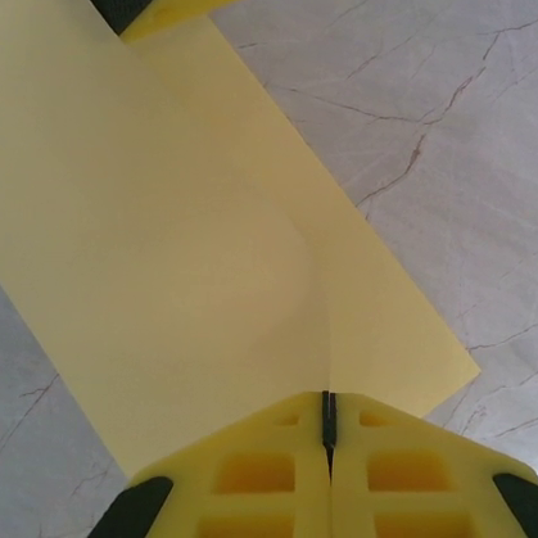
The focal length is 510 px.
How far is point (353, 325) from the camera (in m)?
0.141
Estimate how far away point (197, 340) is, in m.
0.143
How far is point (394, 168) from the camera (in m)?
0.147
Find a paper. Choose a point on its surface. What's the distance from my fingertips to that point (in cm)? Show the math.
Where the fingertips would meet: pixel (330, 422), depth ≈ 9.3 cm
Paper: pixel (198, 280), depth ≈ 14.5 cm
Forward = object depth - fingertip depth = 14.5 - 9.3 = 5.2 cm
Right of the fingertips ≈ -3.8 cm
Down from the fingertips ≈ -2.1 cm
Straight-line distance = √(forward² + right² + down²) = √(5.2² + (-3.8)² + (-2.1)²) = 6.8 cm
